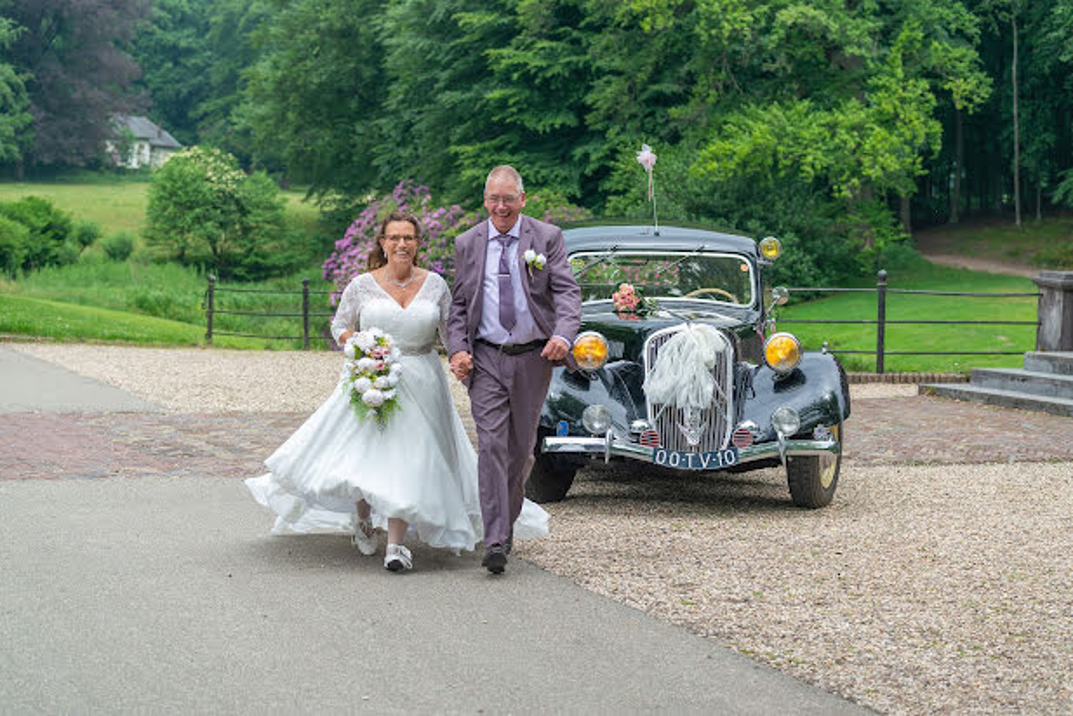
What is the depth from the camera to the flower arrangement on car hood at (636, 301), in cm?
1004.7
